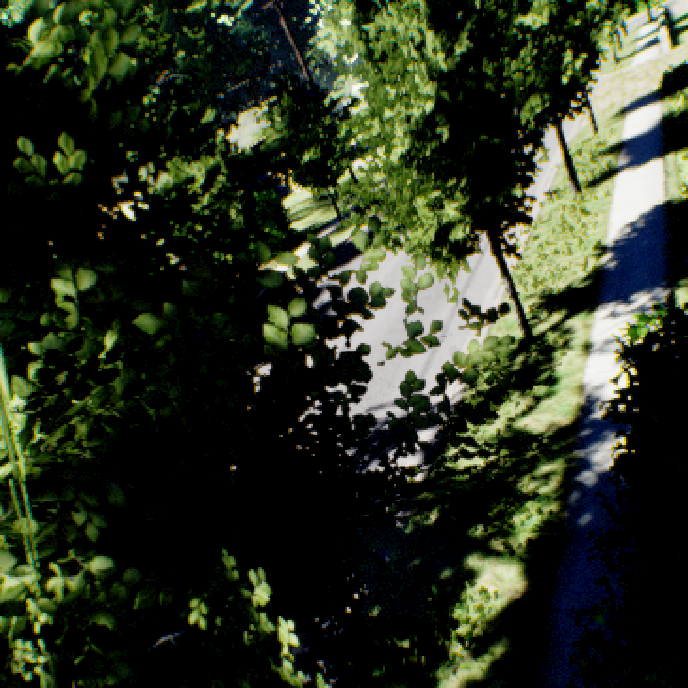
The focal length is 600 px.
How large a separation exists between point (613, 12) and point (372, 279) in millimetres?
11234

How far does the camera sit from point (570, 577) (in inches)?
206

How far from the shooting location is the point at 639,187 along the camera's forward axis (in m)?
14.2

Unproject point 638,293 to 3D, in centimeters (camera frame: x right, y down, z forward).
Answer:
(480, -79, 959)

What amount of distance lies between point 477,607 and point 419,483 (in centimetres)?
420

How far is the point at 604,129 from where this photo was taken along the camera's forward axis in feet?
71.0

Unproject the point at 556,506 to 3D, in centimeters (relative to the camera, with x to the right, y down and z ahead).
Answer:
(229, 175, 613)

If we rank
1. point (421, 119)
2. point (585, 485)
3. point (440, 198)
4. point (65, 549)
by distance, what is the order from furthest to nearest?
point (440, 198)
point (421, 119)
point (585, 485)
point (65, 549)

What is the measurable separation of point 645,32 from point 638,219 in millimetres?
38436

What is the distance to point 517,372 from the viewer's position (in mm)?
9102

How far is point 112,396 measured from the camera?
1.78 m

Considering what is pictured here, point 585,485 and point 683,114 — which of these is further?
point 683,114

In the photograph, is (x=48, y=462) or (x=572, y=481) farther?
(x=572, y=481)

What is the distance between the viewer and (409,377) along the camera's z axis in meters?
1.99

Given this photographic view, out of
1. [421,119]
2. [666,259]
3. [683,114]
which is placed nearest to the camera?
[421,119]

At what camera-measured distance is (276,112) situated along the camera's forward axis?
25.8 m

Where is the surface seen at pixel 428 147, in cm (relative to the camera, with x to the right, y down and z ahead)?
(110, -240, 786)

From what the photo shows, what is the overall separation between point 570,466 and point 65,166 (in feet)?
20.6

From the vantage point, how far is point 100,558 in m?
1.64

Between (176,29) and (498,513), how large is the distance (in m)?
5.40

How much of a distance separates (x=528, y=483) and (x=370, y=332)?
7916mm

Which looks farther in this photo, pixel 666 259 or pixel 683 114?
pixel 683 114

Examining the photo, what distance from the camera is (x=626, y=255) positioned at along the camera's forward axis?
11.1 m
